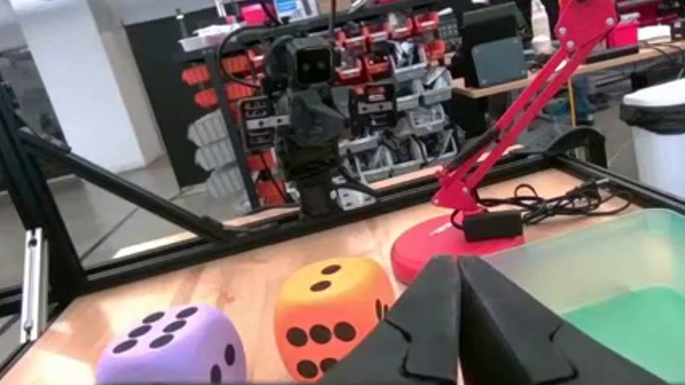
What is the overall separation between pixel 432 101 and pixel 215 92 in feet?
3.64

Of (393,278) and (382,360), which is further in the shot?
(393,278)

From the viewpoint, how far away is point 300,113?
1.963ft

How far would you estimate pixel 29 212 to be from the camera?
719 mm

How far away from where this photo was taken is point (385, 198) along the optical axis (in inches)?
30.27

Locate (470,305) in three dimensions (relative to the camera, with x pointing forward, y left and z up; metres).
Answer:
(0.083, -0.021, -0.019)

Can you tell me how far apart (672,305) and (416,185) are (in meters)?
0.46

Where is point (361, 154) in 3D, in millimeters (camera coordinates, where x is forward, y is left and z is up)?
(2344, -94, 170)

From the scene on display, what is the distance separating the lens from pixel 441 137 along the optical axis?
2323mm

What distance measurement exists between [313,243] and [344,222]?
61mm

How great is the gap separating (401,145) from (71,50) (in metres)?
4.05

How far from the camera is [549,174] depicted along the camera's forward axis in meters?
0.73

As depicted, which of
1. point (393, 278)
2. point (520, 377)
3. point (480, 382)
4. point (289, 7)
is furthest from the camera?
point (289, 7)

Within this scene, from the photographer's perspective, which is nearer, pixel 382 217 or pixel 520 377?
pixel 520 377

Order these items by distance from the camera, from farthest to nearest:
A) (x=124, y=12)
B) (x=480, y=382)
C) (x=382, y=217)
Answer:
(x=124, y=12) > (x=382, y=217) > (x=480, y=382)

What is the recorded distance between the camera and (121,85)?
5.17 metres

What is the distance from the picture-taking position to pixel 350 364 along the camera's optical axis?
0.06 metres

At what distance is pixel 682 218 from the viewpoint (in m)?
0.37

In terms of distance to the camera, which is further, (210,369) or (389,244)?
(389,244)

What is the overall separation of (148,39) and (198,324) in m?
4.38

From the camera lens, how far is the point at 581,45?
433 mm

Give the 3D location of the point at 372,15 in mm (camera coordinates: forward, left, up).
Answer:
(2209, -135, 758)

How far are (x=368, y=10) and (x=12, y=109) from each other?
5.647ft
